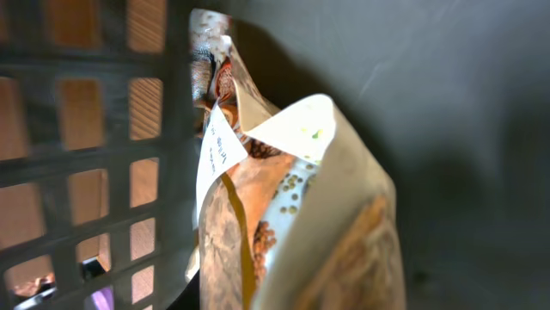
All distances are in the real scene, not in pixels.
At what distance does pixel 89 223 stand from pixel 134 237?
26mm

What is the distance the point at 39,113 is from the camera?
91 mm

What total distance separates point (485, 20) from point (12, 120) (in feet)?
0.45

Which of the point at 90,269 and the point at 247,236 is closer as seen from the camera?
the point at 247,236

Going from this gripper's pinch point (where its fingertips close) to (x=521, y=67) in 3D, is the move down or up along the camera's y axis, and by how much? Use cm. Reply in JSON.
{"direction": "up", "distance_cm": 5.5}

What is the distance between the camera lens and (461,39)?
7.4 cm

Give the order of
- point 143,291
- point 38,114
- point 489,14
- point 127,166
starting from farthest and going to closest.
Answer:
point 143,291 > point 127,166 > point 38,114 > point 489,14

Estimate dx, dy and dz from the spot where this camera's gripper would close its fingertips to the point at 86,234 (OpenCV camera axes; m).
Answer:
(-0.084, 0.002, 0.028)

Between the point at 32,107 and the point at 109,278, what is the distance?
0.10 m

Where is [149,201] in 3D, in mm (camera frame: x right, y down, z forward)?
(-63, 23, 139)

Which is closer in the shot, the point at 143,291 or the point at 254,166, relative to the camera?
the point at 254,166

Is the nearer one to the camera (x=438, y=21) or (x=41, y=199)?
(x=438, y=21)

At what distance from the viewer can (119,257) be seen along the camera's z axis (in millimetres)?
142

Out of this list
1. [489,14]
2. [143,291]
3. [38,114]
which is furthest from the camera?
[143,291]

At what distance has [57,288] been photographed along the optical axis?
124 millimetres

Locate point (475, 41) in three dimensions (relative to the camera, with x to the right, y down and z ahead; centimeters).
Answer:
(5.2, -3.0, 7.2)

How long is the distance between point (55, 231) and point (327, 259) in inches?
4.45

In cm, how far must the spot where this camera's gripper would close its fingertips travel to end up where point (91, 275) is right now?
10.0

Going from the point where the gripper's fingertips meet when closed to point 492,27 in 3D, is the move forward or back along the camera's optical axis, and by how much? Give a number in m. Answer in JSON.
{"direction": "back", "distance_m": 0.026}

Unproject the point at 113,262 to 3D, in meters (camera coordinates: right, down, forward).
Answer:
(-0.082, 0.054, 0.140)

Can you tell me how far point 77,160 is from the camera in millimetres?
106

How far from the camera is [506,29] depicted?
0.223ft

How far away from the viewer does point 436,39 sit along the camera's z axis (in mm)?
77

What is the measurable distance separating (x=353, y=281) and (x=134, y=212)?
0.11 meters

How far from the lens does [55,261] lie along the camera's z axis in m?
0.12

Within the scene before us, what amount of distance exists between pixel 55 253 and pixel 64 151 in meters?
0.05

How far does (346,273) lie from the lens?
0.06 m
